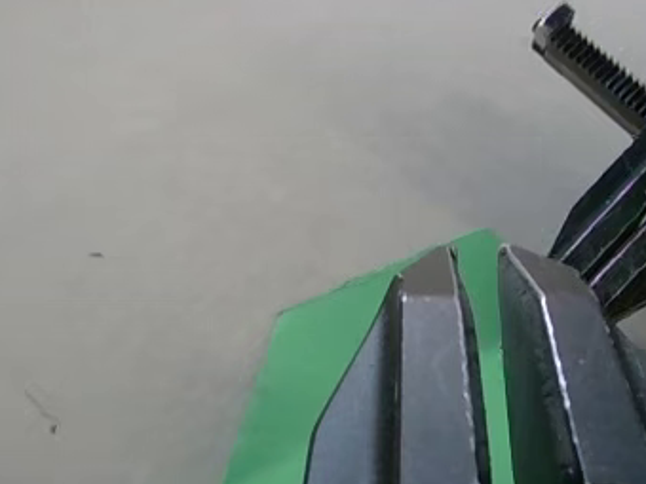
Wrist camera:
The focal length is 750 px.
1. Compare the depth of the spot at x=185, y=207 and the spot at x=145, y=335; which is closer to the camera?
spot at x=145, y=335
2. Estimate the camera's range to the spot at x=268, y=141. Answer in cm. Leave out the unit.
23.1
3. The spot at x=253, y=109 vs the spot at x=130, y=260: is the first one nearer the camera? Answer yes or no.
no
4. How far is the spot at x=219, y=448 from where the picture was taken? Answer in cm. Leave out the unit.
16.6
